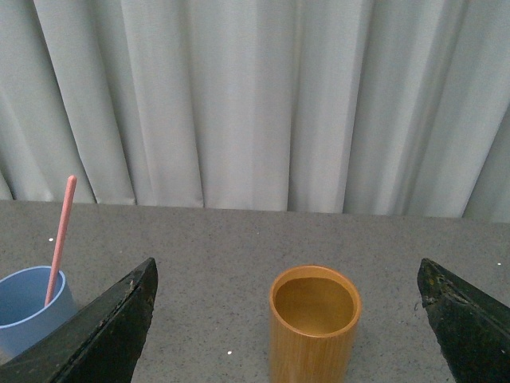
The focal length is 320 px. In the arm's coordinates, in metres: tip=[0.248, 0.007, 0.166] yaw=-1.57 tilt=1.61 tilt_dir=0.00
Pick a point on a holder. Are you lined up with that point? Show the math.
Holder: pixel (314, 325)
Spot straight below the gripper: below the image
Gap right in the image ≈ 0.049 m
Gap up in the image ≈ 0.158 m
Image right, in the arm's axes = (cos(yaw), sin(yaw)) = (cos(-1.57), sin(-1.57)) = (0.001, -1.000)
Image up, in the arm's axes = (-sin(yaw), cos(yaw)) = (1.000, 0.001)
Move = gap right × image right + gap up × image up = 0.049 × (0.001, -1.000) + 0.158 × (1.000, 0.001) = (0.158, -0.049) m
New position = tip + move = (0.248, 0.007) + (0.158, -0.049) = (0.406, -0.042) m
Distance to move = √(0.158² + (-0.049)²) = 0.165 m
Lined up (within 0.02 m)? 0.165 ≥ 0.02, so no
